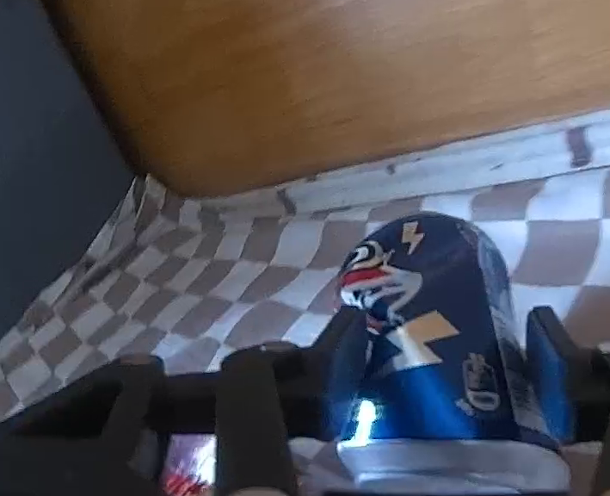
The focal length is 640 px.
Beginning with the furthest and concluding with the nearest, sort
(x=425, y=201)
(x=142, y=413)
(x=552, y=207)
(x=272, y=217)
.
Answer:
(x=272, y=217), (x=425, y=201), (x=552, y=207), (x=142, y=413)

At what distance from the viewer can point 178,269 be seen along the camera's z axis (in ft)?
1.732

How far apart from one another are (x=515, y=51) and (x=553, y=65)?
0.070 ft

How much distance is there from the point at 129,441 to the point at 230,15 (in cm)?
39.6

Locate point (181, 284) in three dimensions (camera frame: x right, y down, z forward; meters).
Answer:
(-0.097, 0.030, 0.496)

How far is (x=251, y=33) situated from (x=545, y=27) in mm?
215

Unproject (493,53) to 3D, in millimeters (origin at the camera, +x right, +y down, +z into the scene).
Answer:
(95, -100, 308)

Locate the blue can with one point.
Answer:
[428, 331]

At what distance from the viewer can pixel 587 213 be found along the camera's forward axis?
26.9 centimetres

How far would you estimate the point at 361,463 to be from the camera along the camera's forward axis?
0.411 ft

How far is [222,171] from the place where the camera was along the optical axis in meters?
0.557

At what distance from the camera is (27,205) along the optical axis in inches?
22.59

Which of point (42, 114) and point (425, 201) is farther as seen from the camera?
point (42, 114)

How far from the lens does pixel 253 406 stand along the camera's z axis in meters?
0.085

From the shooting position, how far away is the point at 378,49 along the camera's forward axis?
35.9 centimetres

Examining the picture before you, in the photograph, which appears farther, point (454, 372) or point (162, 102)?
point (162, 102)

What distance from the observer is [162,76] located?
534 mm

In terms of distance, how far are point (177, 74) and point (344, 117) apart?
178mm
